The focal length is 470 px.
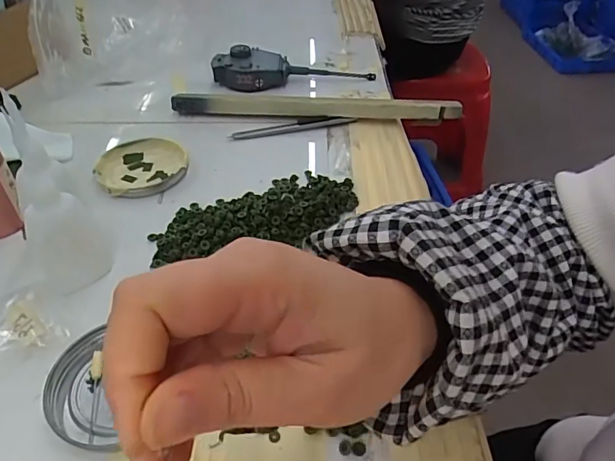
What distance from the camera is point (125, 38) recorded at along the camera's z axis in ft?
1.947

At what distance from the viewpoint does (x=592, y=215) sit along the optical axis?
11.28 inches

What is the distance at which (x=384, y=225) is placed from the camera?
200 millimetres

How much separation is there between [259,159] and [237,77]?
0.425 ft

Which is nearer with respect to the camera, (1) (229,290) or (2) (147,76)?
(1) (229,290)

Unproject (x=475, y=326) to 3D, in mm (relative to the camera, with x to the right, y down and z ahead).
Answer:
(63, 36, 177)

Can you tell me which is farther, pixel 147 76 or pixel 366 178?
pixel 147 76

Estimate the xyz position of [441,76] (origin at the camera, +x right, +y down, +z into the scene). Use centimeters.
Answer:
(38.2, -43.9, 134.9)

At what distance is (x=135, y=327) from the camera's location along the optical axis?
0.128m

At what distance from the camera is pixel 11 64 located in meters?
0.539

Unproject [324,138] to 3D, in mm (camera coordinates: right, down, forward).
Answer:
(17, -92, 475)

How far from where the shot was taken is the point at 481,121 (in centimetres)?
137.9

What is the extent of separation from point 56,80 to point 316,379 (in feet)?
1.722

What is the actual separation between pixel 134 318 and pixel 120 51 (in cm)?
54.8

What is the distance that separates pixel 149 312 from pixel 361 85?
0.484 metres

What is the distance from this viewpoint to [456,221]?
0.787 ft

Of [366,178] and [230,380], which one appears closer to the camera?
[230,380]

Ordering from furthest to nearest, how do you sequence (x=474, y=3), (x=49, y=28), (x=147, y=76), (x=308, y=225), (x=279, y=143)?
1. (x=474, y=3)
2. (x=147, y=76)
3. (x=49, y=28)
4. (x=279, y=143)
5. (x=308, y=225)

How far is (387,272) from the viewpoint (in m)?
0.208

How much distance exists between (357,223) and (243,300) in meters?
0.087

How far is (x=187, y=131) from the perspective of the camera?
483 millimetres

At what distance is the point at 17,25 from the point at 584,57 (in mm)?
2674

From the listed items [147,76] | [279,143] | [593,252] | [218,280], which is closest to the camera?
[218,280]
